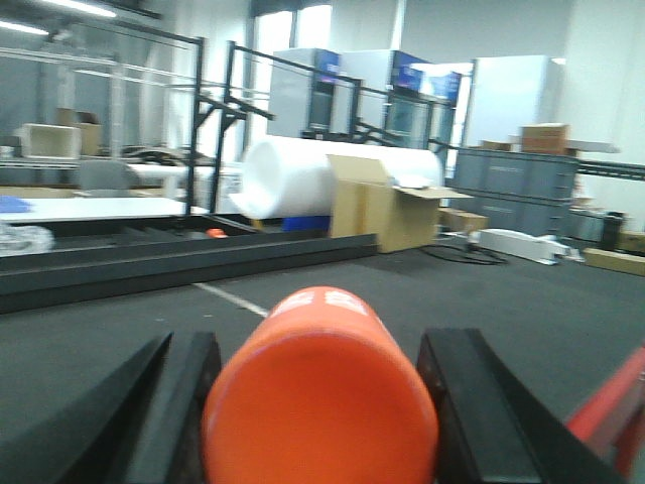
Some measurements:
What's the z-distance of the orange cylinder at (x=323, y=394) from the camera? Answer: 9.7cm or so.
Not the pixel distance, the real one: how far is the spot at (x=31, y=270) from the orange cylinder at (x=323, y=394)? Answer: Best guess: 109.4cm.
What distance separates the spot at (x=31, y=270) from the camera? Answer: The camera is 102.8cm from the spot at (x=31, y=270).
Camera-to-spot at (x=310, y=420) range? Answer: The depth is 9.6cm.
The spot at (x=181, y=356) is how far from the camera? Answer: 10.5cm or so.
